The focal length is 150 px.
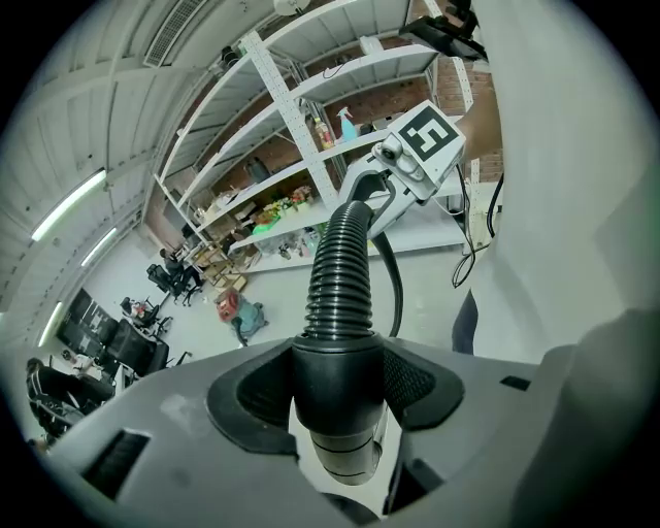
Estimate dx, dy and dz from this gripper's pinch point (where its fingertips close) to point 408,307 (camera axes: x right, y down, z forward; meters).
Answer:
(0.525, 0.273, 0.935)

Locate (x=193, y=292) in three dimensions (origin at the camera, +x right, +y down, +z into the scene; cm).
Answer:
(-314.4, 66.2, 275.3)

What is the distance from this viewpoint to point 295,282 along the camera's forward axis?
173.2 cm

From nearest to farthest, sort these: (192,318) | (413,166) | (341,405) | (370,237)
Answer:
(341,405), (413,166), (370,237), (192,318)

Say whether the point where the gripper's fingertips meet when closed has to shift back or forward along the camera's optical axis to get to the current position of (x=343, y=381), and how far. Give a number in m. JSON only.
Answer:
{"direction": "back", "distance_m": 0.025}

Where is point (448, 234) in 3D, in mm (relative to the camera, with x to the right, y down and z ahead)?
(918, -228, 1101)

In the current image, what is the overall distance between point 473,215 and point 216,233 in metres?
3.84

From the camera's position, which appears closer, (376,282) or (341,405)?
(341,405)

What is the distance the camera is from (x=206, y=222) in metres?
1.54

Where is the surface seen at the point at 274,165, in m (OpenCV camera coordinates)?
(-0.696, -1.130, 1.583)

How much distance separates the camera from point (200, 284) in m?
3.00

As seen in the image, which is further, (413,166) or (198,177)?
(198,177)

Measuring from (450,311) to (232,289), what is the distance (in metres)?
1.93

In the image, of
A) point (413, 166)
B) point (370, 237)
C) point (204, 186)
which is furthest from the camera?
point (204, 186)

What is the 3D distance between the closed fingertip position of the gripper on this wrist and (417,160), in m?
0.20

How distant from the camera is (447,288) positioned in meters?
1.01

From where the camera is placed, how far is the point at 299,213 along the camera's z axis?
1.48 m

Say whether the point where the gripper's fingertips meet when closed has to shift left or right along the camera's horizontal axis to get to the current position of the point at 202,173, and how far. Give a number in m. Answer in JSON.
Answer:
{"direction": "left", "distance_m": 1.230}

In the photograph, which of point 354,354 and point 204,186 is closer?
point 354,354

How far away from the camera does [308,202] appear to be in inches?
58.03

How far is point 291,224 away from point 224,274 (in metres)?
1.92

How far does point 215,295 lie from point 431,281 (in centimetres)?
314.9

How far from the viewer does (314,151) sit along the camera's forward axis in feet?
2.80

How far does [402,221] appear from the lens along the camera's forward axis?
56.43 inches

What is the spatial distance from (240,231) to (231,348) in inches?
50.74

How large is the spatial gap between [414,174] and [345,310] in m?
0.19

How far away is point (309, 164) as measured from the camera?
919 millimetres
